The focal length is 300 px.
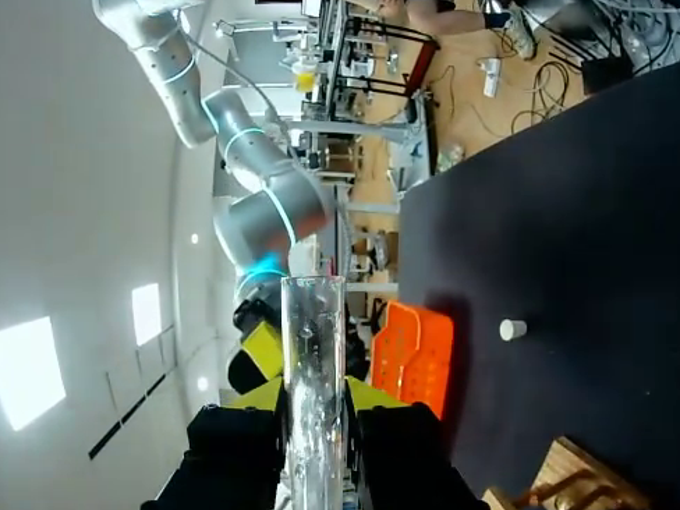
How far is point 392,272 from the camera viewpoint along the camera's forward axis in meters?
2.35

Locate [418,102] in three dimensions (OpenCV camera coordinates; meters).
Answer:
(0.621, -1.167, 2.001)

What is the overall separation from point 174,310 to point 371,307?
100.94 inches

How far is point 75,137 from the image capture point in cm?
138.2

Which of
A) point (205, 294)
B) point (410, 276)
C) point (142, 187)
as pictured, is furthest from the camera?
point (205, 294)

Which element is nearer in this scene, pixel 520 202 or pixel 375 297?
pixel 520 202

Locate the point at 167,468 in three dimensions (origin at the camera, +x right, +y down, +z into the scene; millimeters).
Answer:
(-2048, 2618, 2448)

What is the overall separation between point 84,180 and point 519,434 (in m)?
2.65

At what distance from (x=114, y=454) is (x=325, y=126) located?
3.40 m

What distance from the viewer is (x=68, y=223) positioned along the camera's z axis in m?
1.44

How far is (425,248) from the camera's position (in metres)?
0.54

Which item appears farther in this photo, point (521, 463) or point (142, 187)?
point (142, 187)

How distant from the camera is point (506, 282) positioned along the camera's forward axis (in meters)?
0.31

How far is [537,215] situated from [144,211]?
3338 mm

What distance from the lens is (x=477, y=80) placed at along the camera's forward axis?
136.4cm

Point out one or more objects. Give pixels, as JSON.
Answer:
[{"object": "test tube", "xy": [311, 339]}]

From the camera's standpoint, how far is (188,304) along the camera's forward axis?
381.9cm

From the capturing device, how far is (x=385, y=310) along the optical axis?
3072 mm
